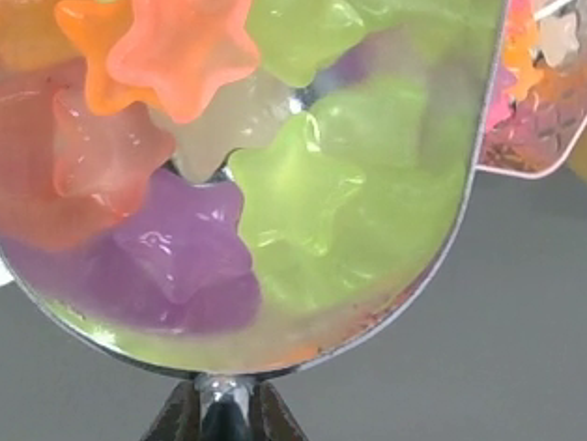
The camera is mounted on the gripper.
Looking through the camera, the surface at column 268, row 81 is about 12.5 cm away.
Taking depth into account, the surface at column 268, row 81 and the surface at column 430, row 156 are 3.1 cm apart.
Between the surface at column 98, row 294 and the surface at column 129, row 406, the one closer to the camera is the surface at column 98, row 294.
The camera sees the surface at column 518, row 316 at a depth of 43.2 cm.
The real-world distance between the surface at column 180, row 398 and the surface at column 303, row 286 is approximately 3.0 cm.
